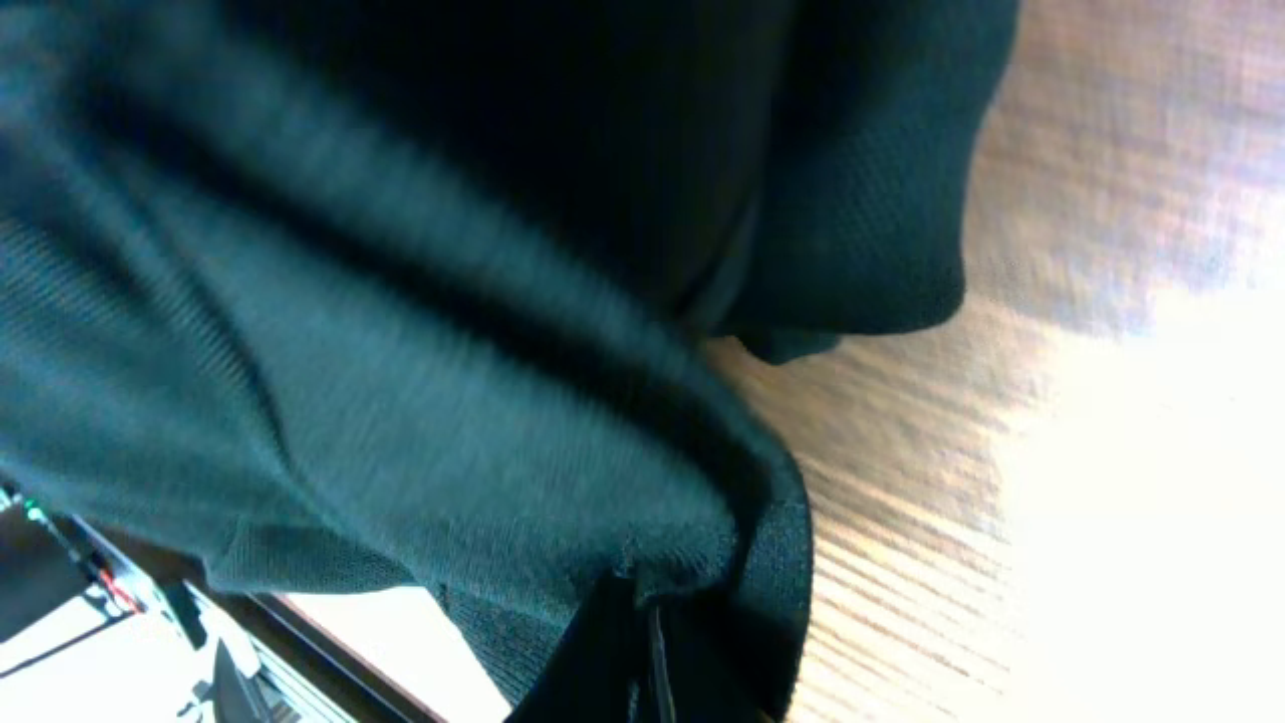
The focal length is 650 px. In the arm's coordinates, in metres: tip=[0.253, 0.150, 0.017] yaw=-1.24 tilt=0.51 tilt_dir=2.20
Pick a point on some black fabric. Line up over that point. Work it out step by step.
Black fabric: at (390, 219)
Where the gripper would land: (665, 551)
Offset right in the image ≈ -0.054 m
Offset up in the image ≈ 0.043 m
Image right, in the arm's axes = (cos(yaw), sin(yaw)) = (cos(-1.24), sin(-1.24)) = (0.325, -0.946)
Image up, in the arm's axes = (-sin(yaw), cos(yaw)) = (0.946, 0.325)
Move = offset right × image right + offset up × image up = -0.054 × (0.325, -0.946) + 0.043 × (0.946, 0.325) = (0.023, 0.065) m
Target = tip + move = (0.253, 0.150) + (0.023, 0.065) = (0.276, 0.215) m
Length of the move = √(0.023² + 0.065²) = 0.069 m
Lined up before moving (within 0.02 m)? 0.069 ≥ 0.02, so no
